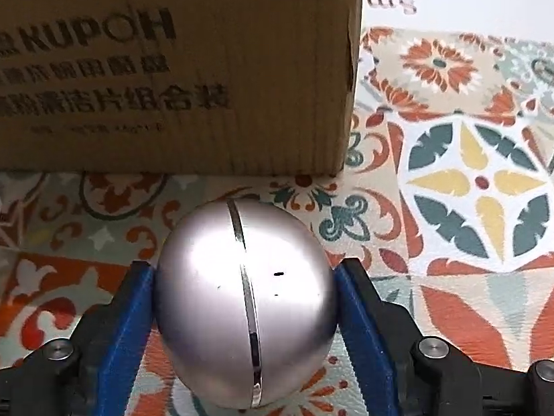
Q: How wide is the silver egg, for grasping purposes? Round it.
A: 2 inches
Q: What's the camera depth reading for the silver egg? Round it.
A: 4 inches
